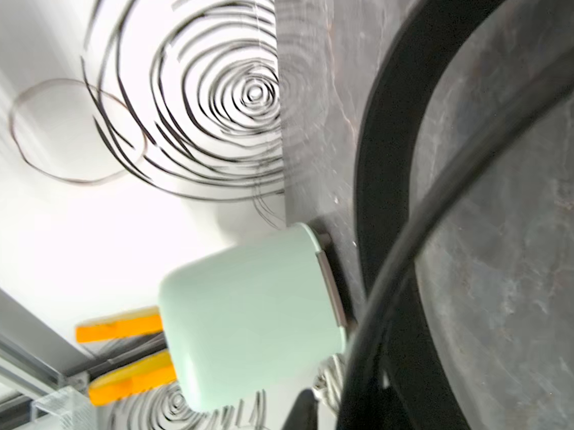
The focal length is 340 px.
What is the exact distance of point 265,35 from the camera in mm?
353

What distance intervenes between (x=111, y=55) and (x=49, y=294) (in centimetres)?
41.0

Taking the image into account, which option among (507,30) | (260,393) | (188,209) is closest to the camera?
(507,30)

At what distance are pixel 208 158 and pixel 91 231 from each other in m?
0.187

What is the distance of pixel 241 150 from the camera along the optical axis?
462 millimetres

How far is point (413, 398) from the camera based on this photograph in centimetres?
13.1

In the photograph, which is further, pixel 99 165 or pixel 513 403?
pixel 99 165

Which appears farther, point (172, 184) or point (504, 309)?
point (172, 184)

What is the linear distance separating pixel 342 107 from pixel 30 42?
0.899 ft

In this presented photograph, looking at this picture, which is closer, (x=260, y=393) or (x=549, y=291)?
(x=549, y=291)

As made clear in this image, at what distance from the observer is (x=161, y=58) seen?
35.6 cm

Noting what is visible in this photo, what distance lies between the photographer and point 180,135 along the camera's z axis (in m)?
0.425

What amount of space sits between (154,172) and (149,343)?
1.278 ft

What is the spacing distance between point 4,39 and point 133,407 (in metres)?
0.648

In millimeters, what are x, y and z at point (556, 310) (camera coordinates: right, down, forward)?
(94, 31, 103)

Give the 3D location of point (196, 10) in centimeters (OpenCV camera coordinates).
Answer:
(-7.9, -17.4, 33.1)

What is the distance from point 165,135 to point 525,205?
15.39 inches

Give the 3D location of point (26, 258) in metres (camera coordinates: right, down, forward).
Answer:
(-0.332, 0.053, 0.526)

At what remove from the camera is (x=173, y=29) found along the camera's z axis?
1.113 feet

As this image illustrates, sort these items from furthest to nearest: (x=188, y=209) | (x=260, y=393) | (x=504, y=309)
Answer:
(x=260, y=393)
(x=188, y=209)
(x=504, y=309)

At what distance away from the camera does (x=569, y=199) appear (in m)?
0.089

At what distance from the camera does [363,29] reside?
17.5 centimetres

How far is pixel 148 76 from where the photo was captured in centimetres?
36.7
